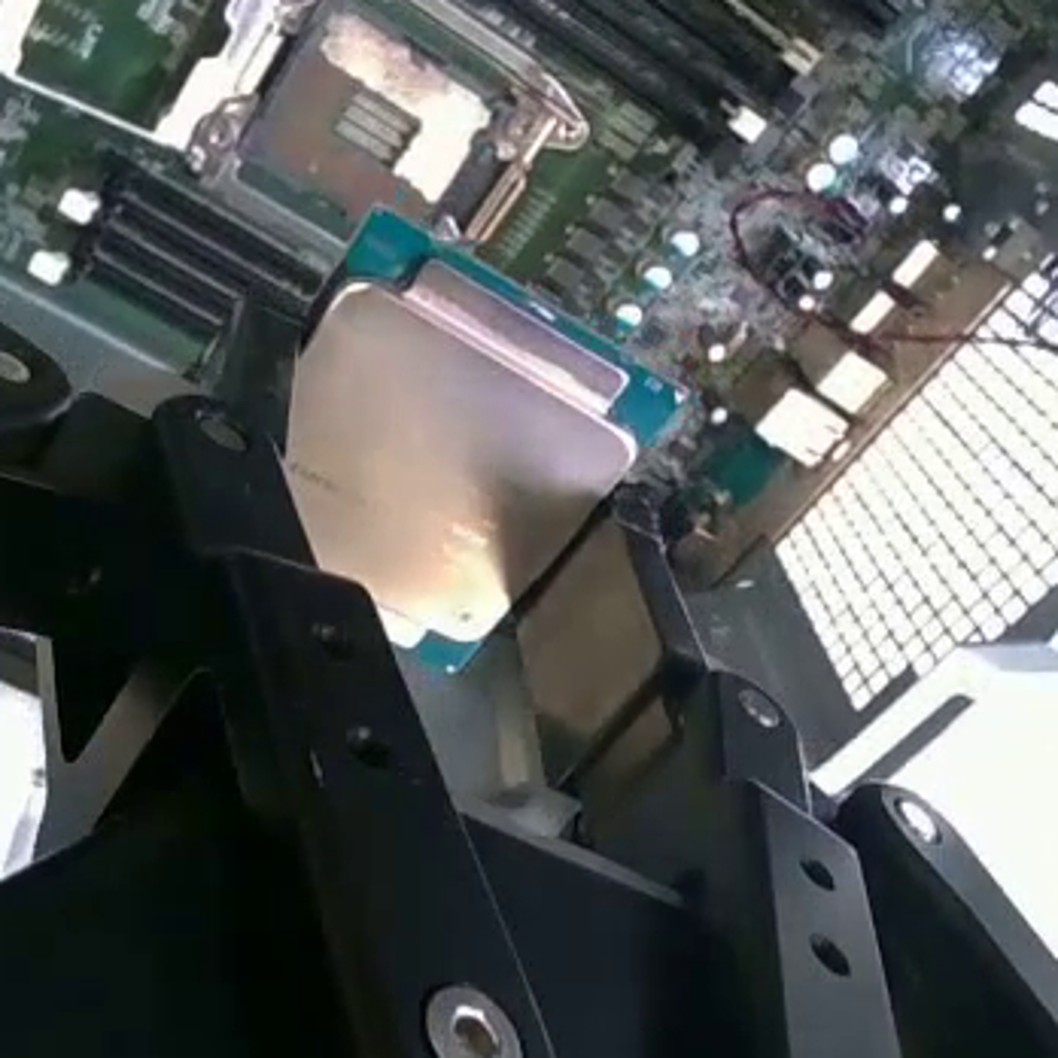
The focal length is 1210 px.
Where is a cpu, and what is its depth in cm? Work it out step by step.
Pixel: (433, 451)
Opposite edges: (301, 352), (570, 535)
Apparent size = sqrt((570 - 301)**2 + (535 - 352)**2) = 325 px
Real size ~ 4.1 cm
Distance from the camera = focal length * real size / apparent size = 1210 * 4.1 / 325 = 15.3 cm
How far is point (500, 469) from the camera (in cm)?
14.5
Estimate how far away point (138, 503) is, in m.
0.10
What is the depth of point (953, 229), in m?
0.34
